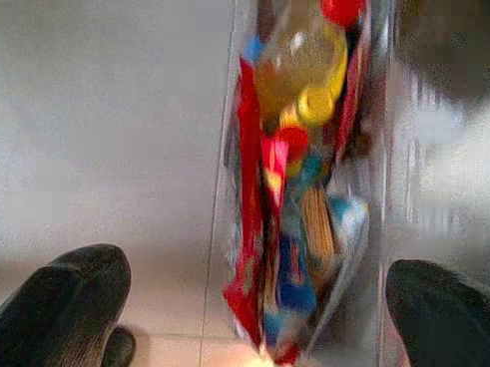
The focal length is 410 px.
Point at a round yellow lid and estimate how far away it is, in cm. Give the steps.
Pixel: (314, 99)
Edges: (297, 107), (333, 107)
Size in the image = 333 - 297 = 36 px
Actual size ≈ 2.4 cm
Depth = focal length * actual size / size in the image = 410 * 2.4 / 36 = 27.3 cm
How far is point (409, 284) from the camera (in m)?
0.090
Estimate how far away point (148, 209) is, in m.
0.615
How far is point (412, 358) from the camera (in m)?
0.089
